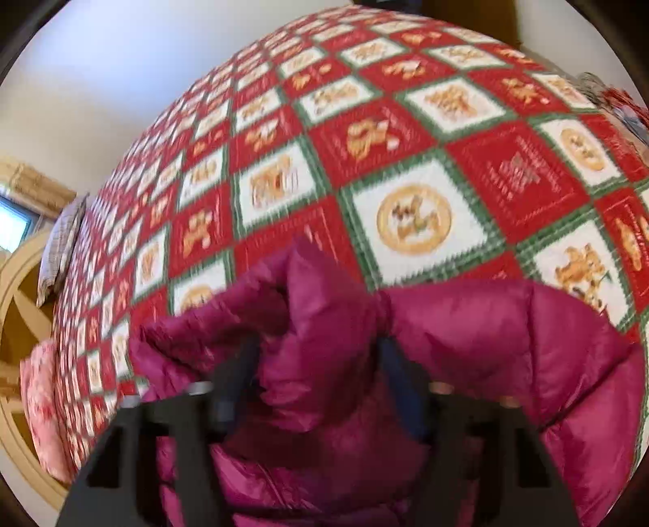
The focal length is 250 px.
Seen from the camera, of the jacket @ (507, 345) and the bedspread @ (406, 162) the further one is the bedspread.
Seen from the camera, of point (299, 226) and point (272, 98) the further one is point (272, 98).
Seen from the camera, of point (273, 239) and point (504, 373) the further one is point (273, 239).
Seen from the camera, of point (368, 166) and point (216, 248) the further one is point (216, 248).
